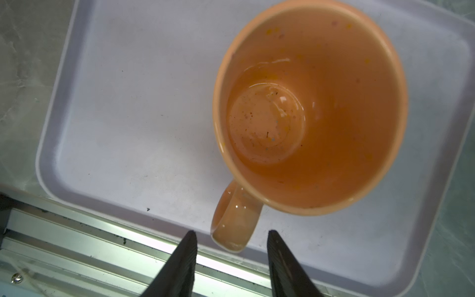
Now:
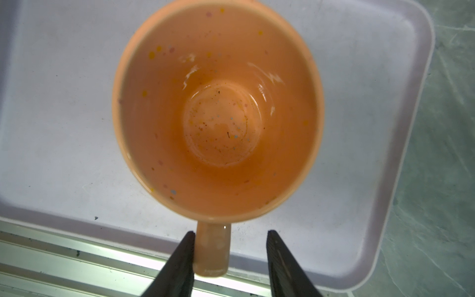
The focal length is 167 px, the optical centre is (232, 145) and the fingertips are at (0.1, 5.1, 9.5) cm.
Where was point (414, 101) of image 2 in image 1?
[465, 121]
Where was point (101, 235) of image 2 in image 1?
[153, 227]
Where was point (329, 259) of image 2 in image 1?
[367, 268]
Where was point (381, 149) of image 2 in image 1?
[427, 164]
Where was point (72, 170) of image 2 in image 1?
[130, 162]
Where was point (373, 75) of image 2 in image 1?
[425, 91]
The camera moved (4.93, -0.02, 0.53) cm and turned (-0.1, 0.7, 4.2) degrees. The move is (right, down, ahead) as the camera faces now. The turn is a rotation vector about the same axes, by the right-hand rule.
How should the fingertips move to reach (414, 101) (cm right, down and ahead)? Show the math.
In image 1: (465, 121)
Lens distortion: small
Corrected for the turn = (465, 121) rotated by (0.1, -0.7, -4.2) degrees = (457, 104)
Shift in x = 457 - 414 = 43 px
Pixels from centre = 457 - 232 = 225 px
Depth = (focal length * move right - pixels from centre * move ahead) / shift = (167 * 4.93 - 225 * 0.53) / 43 = (823.31 - 119.25) / 43 = 704.06 / 43 = 16.4 cm
Right of the camera: about 17.9 cm
Down from the camera: about -4.0 cm
From the fingertips = (right, down, depth) - fingertips = (17.9, -4.0, 16.4) - (0.1, 5.1, 9.5) = (17.8, -9.1, 6.9) cm
Between the fingers? no
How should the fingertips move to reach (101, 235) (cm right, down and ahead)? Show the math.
In image 1: (153, 227)
Lens distortion: small
Corrected for the turn = (153, 227) rotated by (0.1, -0.7, -4.2) degrees = (157, 233)
Shift in x = 157 - 101 = 56 px
Pixels from centre = 157 - 232 = -75 px
Depth = (focal length * move right - pixels from centre * move ahead) / shift = (167 * 4.93 - (-75) * 0.53) / 56 = (823.31 - (-39.75)) / 56 = 863.06 / 56 = 15.4 cm
Right of the camera: about -12.1 cm
Down from the camera: about 7.9 cm
From the fingertips = (right, down, depth) - fingertips = (-12.1, 7.9, 15.4) - (0.1, 5.1, 9.5) = (-12.2, 2.8, 5.9) cm
Between the fingers? no
